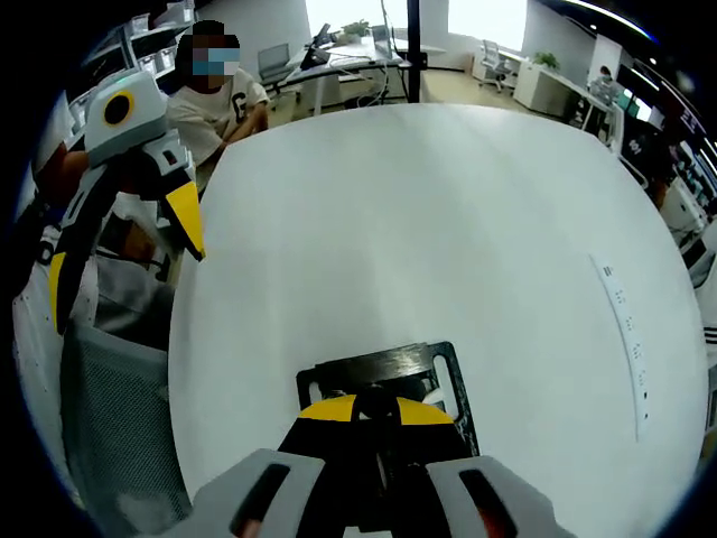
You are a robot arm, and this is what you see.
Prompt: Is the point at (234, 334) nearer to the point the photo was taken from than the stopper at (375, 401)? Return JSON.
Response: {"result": false}

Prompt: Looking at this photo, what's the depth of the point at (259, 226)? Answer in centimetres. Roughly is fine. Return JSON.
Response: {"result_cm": 27}

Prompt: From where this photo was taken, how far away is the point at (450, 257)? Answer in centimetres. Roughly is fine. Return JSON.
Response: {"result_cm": 23}

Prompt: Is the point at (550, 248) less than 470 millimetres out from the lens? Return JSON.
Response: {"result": true}

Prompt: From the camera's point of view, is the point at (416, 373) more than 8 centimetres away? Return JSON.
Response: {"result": true}

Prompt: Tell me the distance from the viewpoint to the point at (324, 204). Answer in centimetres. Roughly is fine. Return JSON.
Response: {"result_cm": 28}

